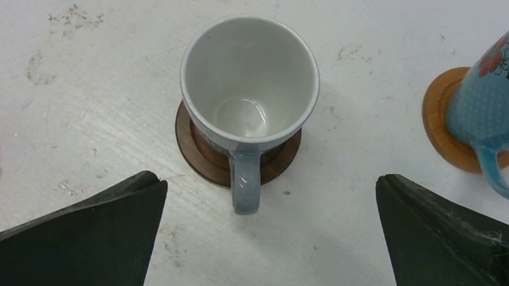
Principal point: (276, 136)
Could you work out the 3D offset from the gripper's fingertips to the small grey ceramic mug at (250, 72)? Three numbers please, in cm, along the camera axes: x right, y down, z forward.
Answer:
(-1.4, -5.9, 8.7)
